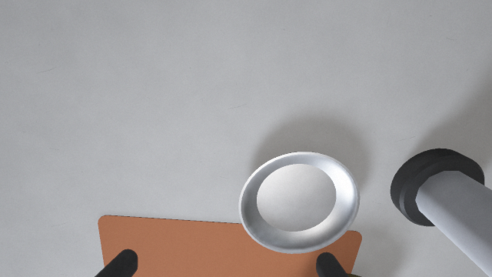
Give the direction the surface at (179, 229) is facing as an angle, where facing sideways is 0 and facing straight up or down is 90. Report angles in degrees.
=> approx. 90 degrees
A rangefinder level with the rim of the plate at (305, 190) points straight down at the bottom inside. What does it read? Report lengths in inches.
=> approx. 0.6 inches
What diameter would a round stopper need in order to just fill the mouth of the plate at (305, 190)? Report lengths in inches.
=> approx. 5.1 inches
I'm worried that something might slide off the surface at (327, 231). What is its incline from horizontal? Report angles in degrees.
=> approx. 32 degrees
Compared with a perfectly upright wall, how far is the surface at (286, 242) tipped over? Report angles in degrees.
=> approx. 55 degrees
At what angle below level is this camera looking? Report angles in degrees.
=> approx. 69 degrees
